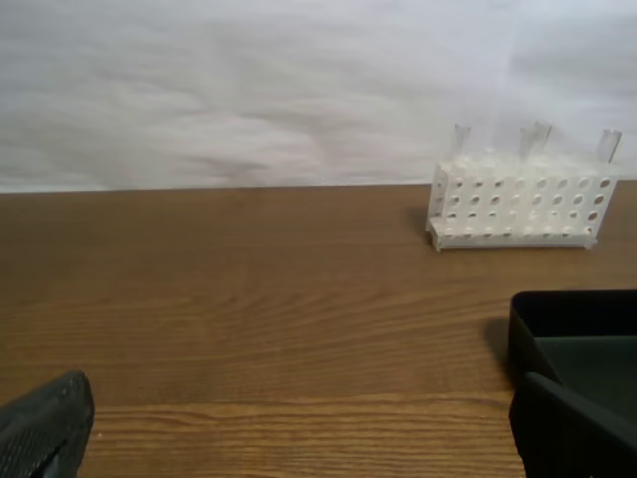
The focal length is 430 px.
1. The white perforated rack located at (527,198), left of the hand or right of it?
Right
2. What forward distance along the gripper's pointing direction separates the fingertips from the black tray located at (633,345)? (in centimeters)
Roughly 21 cm
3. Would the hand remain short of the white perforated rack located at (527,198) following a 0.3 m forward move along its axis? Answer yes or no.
Yes
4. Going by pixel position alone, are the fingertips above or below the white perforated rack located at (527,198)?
Below
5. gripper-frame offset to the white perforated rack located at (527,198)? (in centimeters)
23 cm right / 9 cm down / 36 cm forward
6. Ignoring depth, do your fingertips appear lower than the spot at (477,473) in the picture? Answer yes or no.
No
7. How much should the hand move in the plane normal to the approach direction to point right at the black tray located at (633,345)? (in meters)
0.26 m right / 0.15 m down
